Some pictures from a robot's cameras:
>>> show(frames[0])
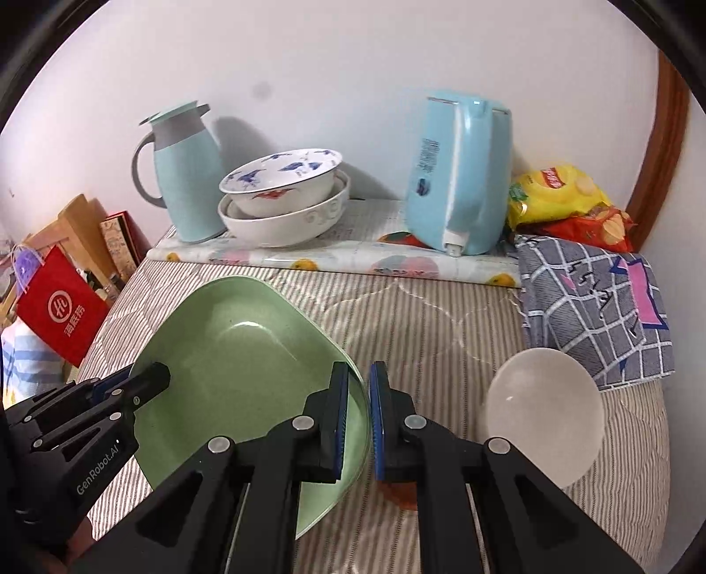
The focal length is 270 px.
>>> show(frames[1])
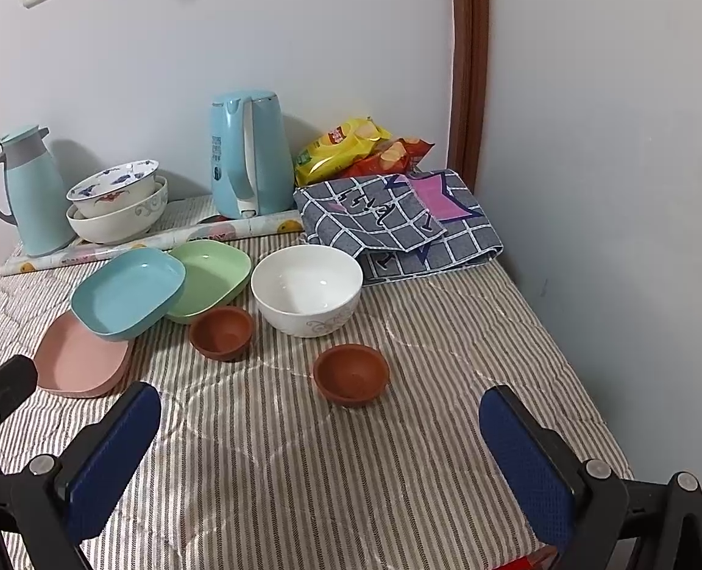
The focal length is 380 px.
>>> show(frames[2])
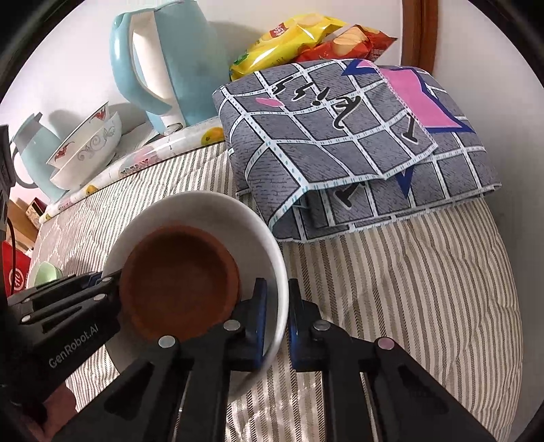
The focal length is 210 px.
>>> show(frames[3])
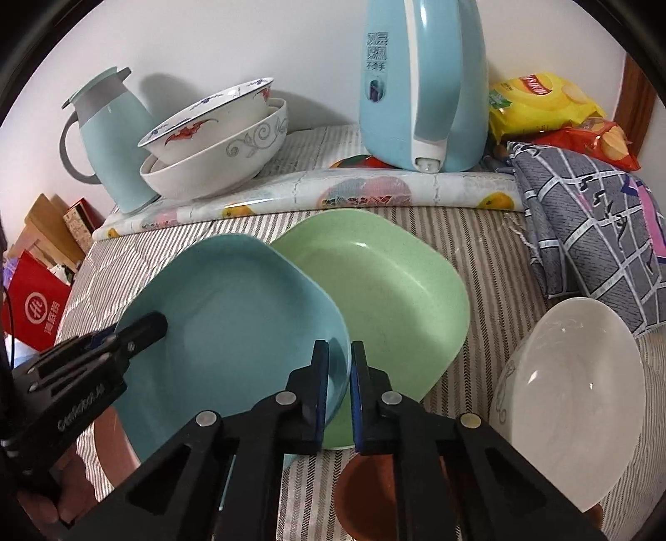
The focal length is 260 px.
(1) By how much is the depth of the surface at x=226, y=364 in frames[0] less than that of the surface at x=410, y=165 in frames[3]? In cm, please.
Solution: 6.4 cm
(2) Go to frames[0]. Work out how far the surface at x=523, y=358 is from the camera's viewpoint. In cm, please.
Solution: 19.3 cm
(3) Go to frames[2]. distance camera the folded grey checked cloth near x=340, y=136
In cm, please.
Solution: 15.2 cm
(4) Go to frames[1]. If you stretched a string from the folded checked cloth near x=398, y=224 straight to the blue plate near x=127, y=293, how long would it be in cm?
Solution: 38.1 cm
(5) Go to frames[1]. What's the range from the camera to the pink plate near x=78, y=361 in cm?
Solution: 36.2 cm
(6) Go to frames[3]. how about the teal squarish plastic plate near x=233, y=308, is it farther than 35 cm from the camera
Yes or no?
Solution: no
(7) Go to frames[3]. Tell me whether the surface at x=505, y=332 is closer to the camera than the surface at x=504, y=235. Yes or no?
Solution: yes
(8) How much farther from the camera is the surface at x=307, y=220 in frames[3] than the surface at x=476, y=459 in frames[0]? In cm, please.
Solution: 12.5 cm
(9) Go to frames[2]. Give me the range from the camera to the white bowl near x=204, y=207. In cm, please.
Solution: 12.2 cm
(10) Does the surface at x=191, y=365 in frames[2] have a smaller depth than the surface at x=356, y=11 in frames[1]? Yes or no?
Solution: yes
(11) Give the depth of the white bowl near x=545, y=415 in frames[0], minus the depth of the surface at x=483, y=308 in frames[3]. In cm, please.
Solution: 3.6 cm
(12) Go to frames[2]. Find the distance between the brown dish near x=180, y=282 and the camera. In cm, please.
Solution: 11.5 cm
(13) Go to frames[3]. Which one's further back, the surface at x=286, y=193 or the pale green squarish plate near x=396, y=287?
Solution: the surface at x=286, y=193
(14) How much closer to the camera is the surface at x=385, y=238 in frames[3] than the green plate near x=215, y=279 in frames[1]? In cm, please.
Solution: 31.3 cm
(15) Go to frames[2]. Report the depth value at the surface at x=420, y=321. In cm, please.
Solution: 11.4 cm
